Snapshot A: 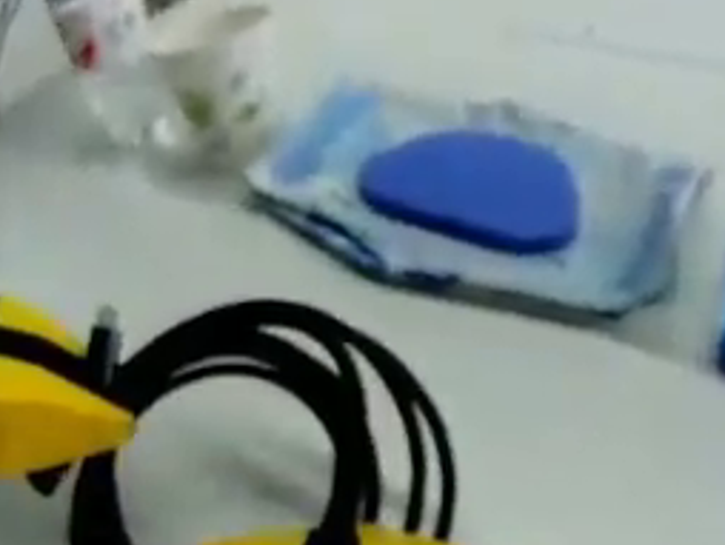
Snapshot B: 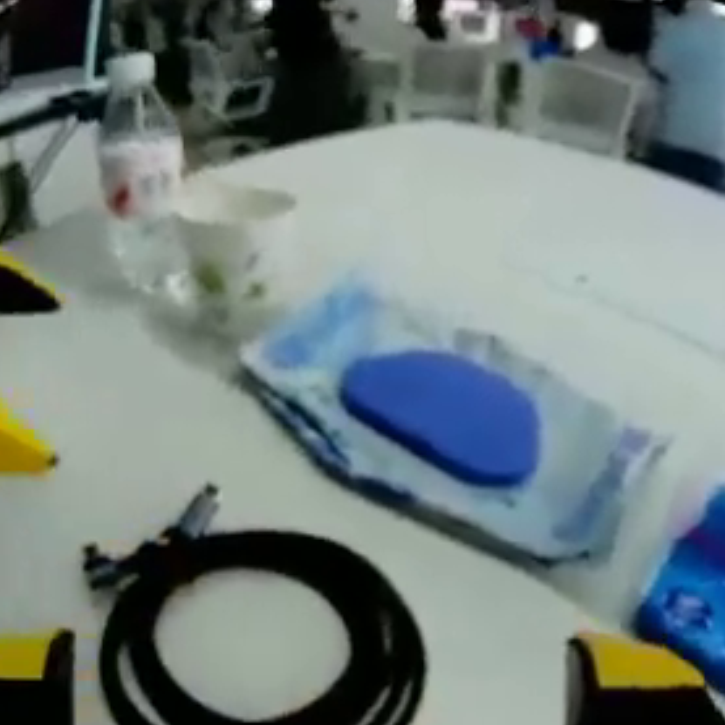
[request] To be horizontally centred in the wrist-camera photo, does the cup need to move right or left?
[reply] right
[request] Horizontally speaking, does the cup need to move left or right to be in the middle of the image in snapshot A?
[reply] right
